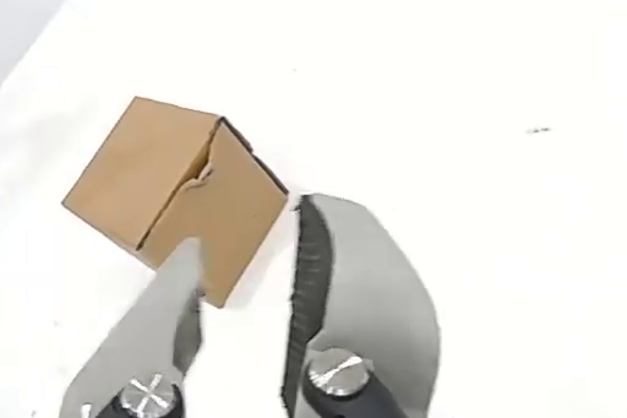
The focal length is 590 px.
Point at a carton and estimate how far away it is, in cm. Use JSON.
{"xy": [176, 188], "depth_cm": 30.6}
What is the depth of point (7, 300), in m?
0.480
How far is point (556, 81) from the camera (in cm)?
30.5
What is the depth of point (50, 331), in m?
0.433
